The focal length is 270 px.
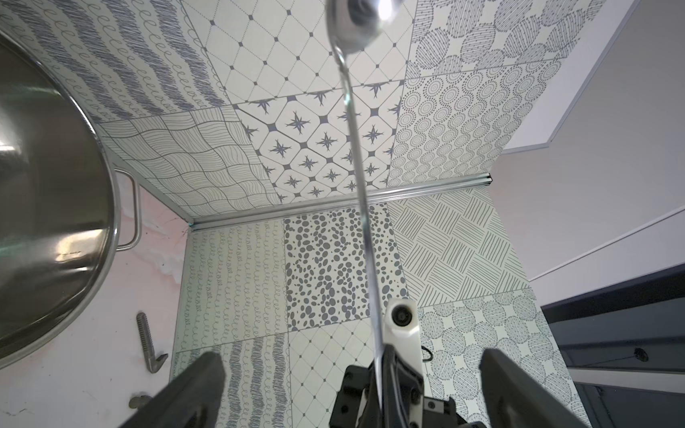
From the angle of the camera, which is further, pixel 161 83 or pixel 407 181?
pixel 407 181

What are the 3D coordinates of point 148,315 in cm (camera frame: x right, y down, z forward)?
(-41.5, 20.3, 59.5)

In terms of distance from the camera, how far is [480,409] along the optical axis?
2.057ft

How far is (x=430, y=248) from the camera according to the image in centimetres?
81.3

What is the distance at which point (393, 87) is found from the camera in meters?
0.543

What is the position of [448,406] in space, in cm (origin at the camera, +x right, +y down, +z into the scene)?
(9.2, 15.5, 23.0)

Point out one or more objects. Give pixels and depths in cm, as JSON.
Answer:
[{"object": "shiny steel ladle", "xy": [367, 11], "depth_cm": 14.3}]

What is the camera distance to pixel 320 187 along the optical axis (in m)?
0.822

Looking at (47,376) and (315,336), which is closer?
(47,376)

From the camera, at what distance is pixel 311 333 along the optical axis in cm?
72.9

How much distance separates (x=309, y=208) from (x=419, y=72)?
502 millimetres

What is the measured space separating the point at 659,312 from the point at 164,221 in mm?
3243

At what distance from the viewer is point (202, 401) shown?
0.085 meters

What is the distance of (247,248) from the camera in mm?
845

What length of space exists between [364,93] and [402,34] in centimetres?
12.3

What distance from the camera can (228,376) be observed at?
69.9 centimetres

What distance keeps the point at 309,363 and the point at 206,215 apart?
512 millimetres

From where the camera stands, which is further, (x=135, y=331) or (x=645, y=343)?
(x=645, y=343)
